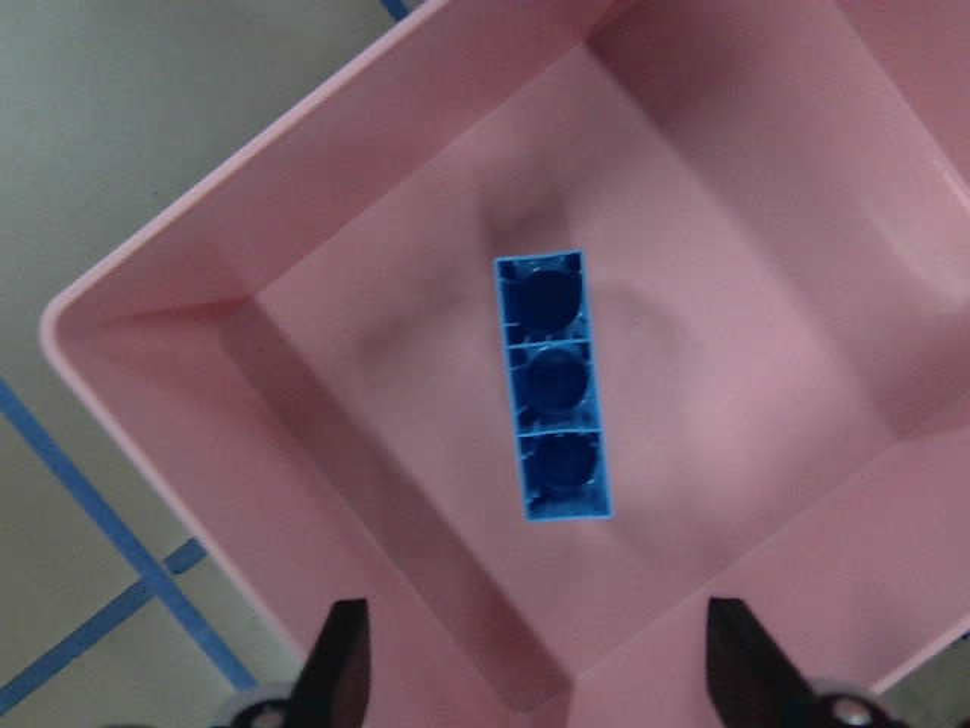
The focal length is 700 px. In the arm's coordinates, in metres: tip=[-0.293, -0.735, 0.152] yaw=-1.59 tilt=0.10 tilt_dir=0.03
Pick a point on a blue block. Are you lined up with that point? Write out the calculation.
Blue block: at (543, 302)
Spot straight below the gripper: (522, 494)
Offset right in the picture ≈ 0.007 m
Offset up in the picture ≈ 0.080 m
Picture right, in the arm's axes = (cos(yaw), sin(yaw)) = (cos(-1.59), sin(-1.59)) = (-0.019, -1.000)
Picture up, in the arm's axes = (-sin(yaw), cos(yaw)) = (1.000, -0.019)
Move = offset right × picture right + offset up × picture up = 0.007 × (-0.019, -1.000) + 0.080 × (1.000, -0.019) = (0.080, -0.009) m
Target = tip + move = (-0.293, -0.735) + (0.080, -0.009) = (-0.213, -0.744) m
Length of the move = √(0.080² + (-0.009)²) = 0.081 m
Lined up (within 0.02 m)? 0.081 ≥ 0.02, so no
